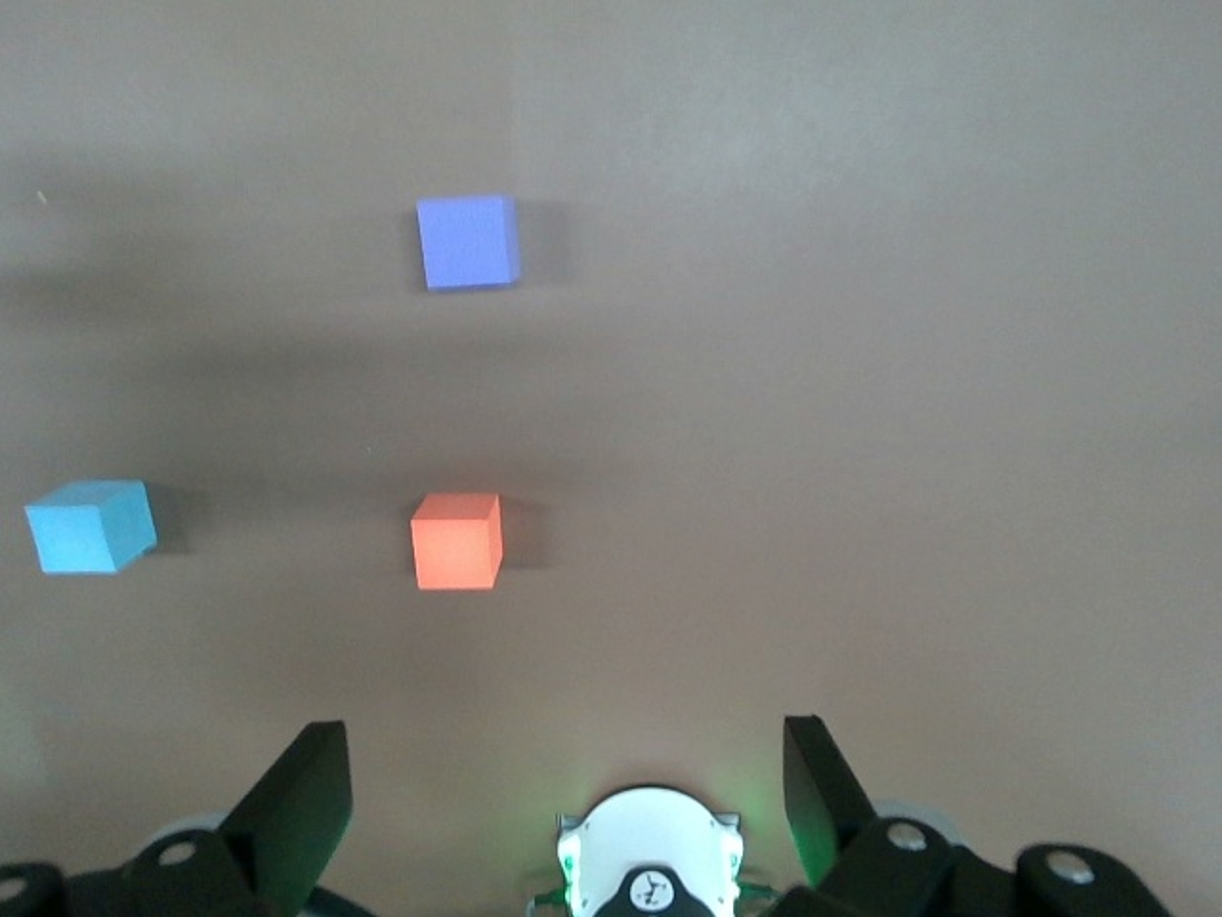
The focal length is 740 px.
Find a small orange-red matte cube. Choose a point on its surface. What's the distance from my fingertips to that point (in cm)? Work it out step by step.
Where the fingertips would meet: pixel (567, 730), depth ≈ 16.4 cm
Small orange-red matte cube: pixel (455, 526), depth ≈ 58.3 cm
Forward = object depth - fingertip depth = 58.3 - 16.4 = 41.9 cm
Right of the fingertips ≈ -11.6 cm
Down from the fingertips ≈ -0.9 cm
Total distance = √(forward² + right² + down²) = √(41.9² + (-11.6)² + (-0.9)²) = 43.5 cm
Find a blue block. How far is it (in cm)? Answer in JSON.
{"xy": [90, 526], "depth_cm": 58.1}
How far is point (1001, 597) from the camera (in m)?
0.655
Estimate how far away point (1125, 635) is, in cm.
66.5
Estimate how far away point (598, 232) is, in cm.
56.2
